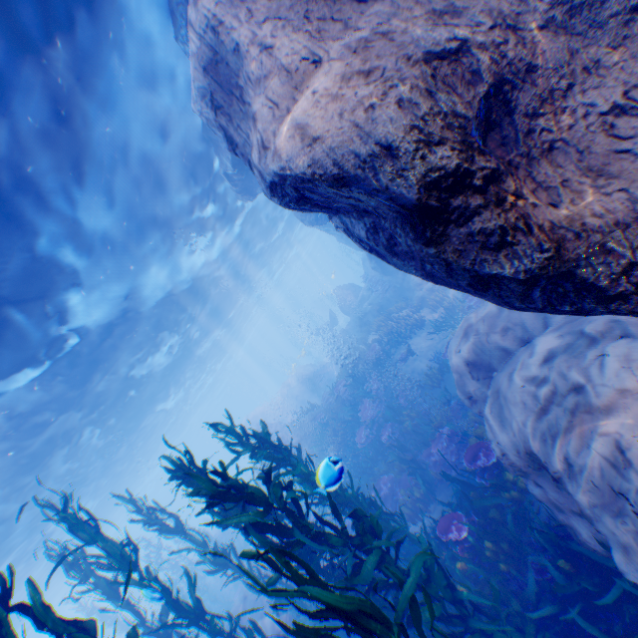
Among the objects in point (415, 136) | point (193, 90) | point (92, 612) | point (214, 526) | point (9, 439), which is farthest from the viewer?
point (214, 526)

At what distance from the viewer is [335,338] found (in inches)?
1219

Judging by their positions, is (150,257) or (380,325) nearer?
(150,257)

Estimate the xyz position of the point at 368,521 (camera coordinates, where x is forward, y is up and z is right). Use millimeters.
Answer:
(4633, -2946, 717)

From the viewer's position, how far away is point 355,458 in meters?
15.1

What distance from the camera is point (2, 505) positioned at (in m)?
13.8

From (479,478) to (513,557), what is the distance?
1.50 meters

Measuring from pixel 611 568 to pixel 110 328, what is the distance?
1584 cm

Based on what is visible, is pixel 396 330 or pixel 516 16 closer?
pixel 516 16

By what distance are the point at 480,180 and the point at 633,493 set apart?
297 cm

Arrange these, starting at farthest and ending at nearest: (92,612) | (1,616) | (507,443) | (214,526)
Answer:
(214,526) > (92,612) > (507,443) > (1,616)

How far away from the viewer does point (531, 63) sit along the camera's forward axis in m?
2.81

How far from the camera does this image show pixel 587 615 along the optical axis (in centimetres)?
448

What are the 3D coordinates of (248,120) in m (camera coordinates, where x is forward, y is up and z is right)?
(4.20, 2.62, -0.93)

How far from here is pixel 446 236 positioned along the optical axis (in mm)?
2635

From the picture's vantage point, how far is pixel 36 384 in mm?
11055

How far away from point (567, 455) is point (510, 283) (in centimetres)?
226

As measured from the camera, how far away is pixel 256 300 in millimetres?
43094

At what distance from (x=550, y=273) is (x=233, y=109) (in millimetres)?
4453

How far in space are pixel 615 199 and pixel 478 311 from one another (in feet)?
16.0

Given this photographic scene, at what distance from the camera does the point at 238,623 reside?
6.23 m

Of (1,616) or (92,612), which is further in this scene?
(92,612)

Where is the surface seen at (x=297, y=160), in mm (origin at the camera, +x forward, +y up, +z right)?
(2834, 1404, -190)
